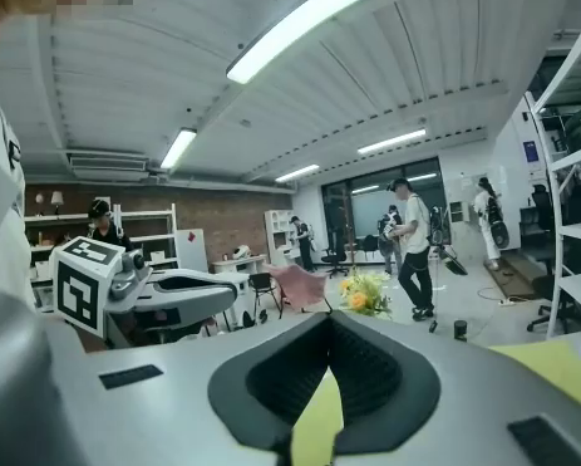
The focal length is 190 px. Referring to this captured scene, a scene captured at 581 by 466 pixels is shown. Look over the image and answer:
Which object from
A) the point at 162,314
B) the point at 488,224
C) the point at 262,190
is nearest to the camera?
the point at 162,314

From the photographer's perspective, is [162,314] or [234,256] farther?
[234,256]

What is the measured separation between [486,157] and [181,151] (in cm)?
563.5

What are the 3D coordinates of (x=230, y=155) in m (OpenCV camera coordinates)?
(-1.259, -1.546, 3.687)

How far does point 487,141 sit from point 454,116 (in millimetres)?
1290

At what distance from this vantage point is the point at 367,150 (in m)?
2.982

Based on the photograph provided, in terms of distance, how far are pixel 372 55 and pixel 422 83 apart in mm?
902

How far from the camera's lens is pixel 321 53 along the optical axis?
1.376 metres

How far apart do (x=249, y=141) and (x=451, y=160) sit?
4318mm

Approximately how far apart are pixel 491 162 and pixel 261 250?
602.1 cm

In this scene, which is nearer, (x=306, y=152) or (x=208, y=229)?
(x=306, y=152)

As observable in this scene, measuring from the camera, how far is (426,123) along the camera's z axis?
260.9 cm

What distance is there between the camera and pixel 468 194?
2.692m

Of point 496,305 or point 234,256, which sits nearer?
point 496,305

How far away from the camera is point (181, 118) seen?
2213 millimetres

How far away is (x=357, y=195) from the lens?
4.852m

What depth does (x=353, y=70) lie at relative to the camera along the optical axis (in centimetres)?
158.9

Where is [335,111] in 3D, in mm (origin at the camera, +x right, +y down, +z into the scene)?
(604, -1784, 2404)

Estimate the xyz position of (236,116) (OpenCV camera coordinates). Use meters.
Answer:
(-0.807, -1.599, 2.399)

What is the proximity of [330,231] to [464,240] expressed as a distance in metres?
3.244

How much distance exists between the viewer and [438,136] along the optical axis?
3090 millimetres

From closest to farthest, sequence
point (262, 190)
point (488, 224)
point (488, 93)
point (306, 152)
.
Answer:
point (488, 93) < point (488, 224) < point (306, 152) < point (262, 190)

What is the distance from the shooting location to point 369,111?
236.6 centimetres
